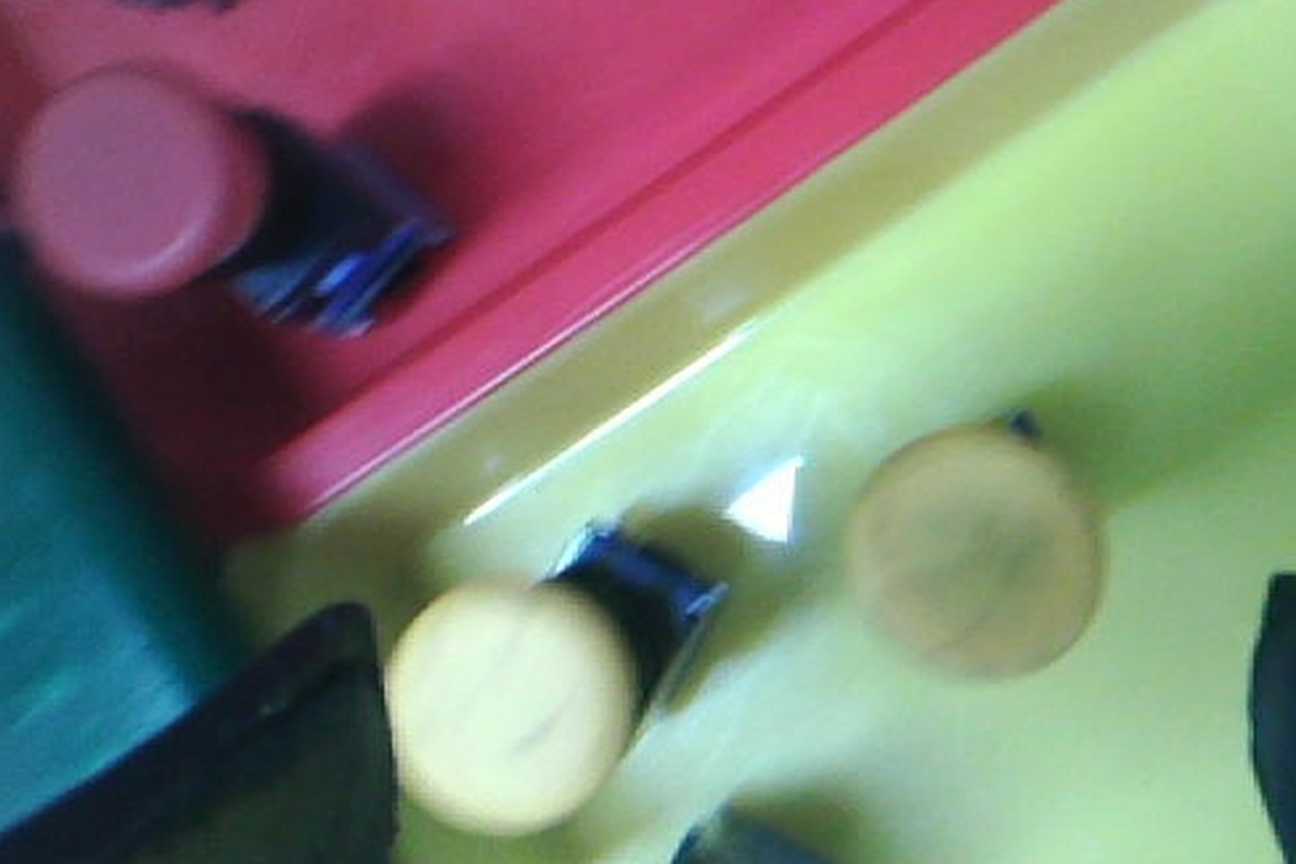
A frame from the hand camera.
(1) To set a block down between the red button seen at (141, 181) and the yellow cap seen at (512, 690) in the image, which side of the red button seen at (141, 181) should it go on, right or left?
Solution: right
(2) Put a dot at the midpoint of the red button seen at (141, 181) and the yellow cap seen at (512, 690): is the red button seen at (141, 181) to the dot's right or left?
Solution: left
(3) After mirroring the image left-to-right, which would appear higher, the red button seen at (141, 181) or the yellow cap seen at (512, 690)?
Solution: the red button
